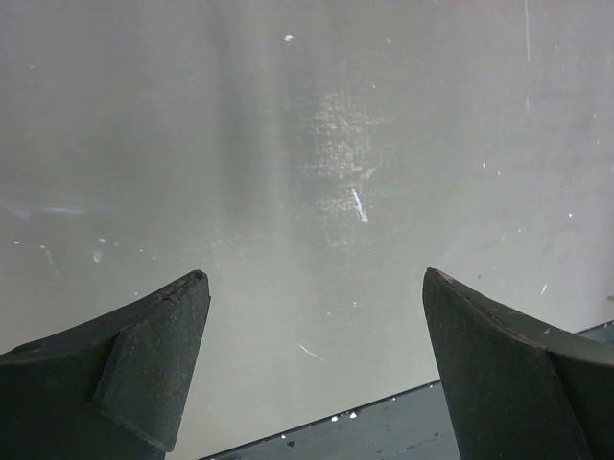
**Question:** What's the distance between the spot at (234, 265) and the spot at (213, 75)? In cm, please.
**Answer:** about 11.6 cm

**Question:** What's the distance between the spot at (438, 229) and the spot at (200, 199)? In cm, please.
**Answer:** about 17.6 cm

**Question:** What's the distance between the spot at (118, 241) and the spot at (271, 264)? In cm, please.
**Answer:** about 9.5 cm

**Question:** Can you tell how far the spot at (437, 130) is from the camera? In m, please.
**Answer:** about 0.260 m

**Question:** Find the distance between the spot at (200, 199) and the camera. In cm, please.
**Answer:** about 22.6 cm

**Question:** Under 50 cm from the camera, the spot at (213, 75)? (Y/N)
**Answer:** Y

